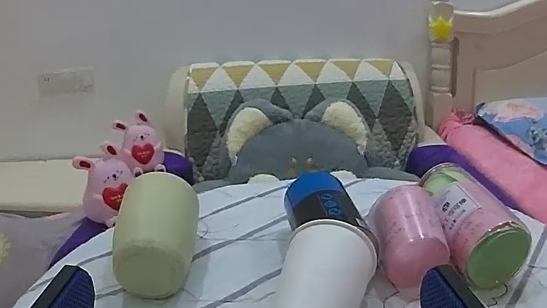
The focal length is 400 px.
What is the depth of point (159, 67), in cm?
127.8
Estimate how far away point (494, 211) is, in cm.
28.4
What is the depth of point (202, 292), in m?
0.315
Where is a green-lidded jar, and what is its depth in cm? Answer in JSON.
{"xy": [489, 246], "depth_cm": 26.8}
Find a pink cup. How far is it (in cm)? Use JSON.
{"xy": [403, 219], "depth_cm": 30.4}
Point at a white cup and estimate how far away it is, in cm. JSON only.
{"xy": [328, 269], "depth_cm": 25.0}
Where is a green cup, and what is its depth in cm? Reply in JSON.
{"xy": [154, 231], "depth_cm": 30.6}
